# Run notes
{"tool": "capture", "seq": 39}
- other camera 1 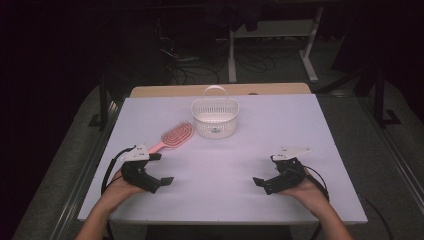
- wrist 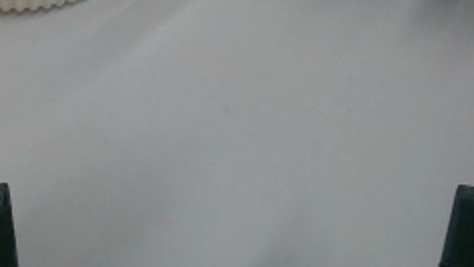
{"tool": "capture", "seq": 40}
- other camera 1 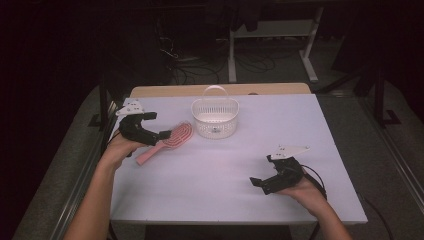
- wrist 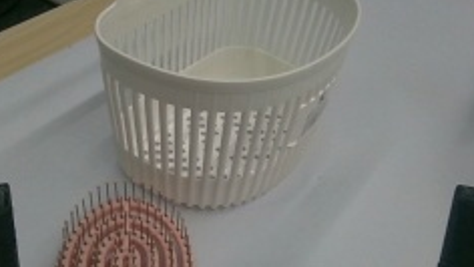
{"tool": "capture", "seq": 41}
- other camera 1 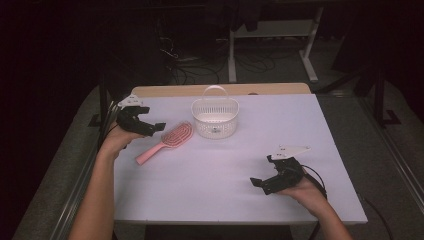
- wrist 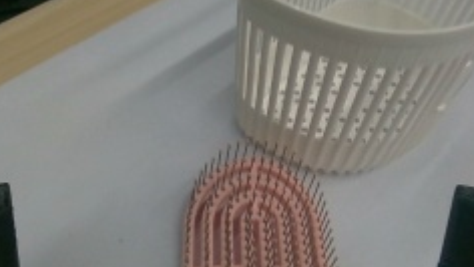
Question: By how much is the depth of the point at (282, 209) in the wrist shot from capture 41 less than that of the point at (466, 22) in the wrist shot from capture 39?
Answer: 0.077 m

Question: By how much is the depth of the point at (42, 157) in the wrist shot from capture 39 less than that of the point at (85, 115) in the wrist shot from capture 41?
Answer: 0.102 m

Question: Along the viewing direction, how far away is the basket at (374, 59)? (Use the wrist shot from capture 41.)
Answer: Around 0.190 m

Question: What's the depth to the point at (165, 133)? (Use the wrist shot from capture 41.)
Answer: Around 0.270 m

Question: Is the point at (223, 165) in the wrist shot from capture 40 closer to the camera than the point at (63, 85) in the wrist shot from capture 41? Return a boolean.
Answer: True

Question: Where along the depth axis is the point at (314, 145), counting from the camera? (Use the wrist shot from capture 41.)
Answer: Around 0.238 m

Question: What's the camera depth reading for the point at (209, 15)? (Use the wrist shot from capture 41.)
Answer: Around 0.359 m

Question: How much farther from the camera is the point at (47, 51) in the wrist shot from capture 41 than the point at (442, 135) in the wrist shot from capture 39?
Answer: 0.119 m

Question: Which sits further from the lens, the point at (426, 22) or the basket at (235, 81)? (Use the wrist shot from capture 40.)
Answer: The point at (426, 22)

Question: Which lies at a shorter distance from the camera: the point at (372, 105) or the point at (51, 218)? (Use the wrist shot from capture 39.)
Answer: The point at (51, 218)

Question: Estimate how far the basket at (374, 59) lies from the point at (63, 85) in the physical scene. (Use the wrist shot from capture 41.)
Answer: Around 0.203 m

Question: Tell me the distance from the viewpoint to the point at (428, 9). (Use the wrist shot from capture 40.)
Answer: Around 0.522 m

